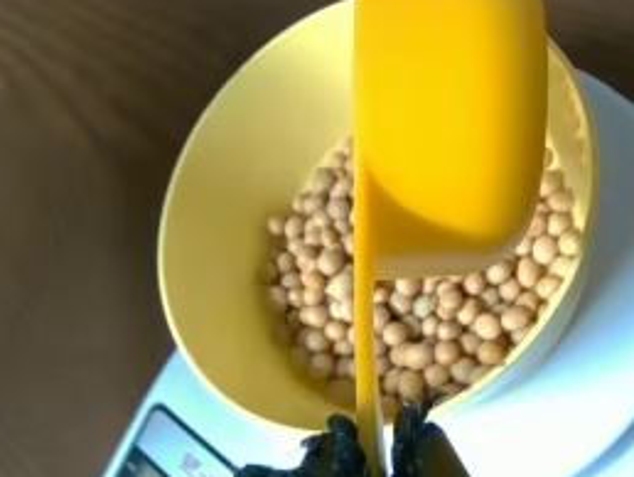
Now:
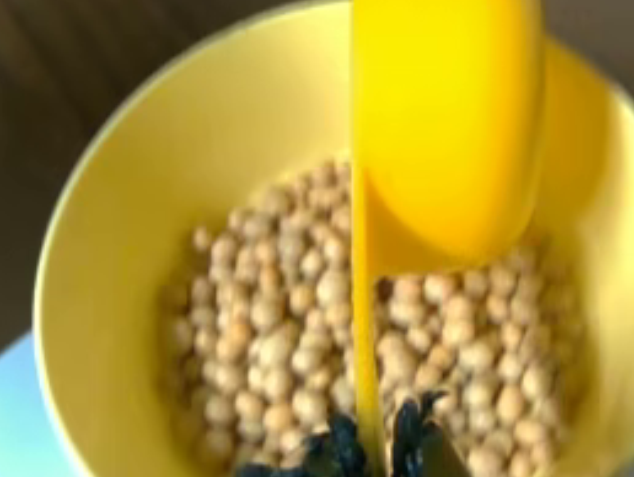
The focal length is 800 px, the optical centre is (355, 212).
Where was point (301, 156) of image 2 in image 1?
[336, 139]
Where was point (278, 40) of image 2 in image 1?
[277, 63]
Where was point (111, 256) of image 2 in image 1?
[213, 254]
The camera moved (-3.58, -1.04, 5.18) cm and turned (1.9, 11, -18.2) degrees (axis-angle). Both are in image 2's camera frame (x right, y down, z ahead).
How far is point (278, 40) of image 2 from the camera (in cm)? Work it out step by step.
Same point in image 1: (277, 63)
Lens distortion: small
Corrected for the turn = (277, 63) rotated by (-1.9, -11, 18.2) degrees = (169, 44)
Parallax in x = 169 - 278 = -109 px
Pixels from centre = 169 - 355 = -186 px
Depth = (focal length * move right - pixels from centre * move ahead) / parallax = (800 * (-3.58) - (-186) * 5.18) / (-109) = (-2864 - (-963.48)) / (-109) = -1900.52 / (-109) = 17.4 cm
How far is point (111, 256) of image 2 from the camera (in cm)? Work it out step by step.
Same point in image 1: (213, 254)
Lens distortion: small
Corrected for the turn = (213, 254) rotated by (-1.9, -11, 18.2) degrees = (38, 209)
Parallax in x = 38 - 111 = -73 px
Pixels from centre = 38 - 355 = -317 px
Depth = (focal length * move right - pixels from centre * move ahead) / parallax = (800 * (-3.58) - (-317) * 5.18) / (-73) = (-2864 - (-1642.06)) / (-73) = -1221.94 / (-73) = 16.7 cm
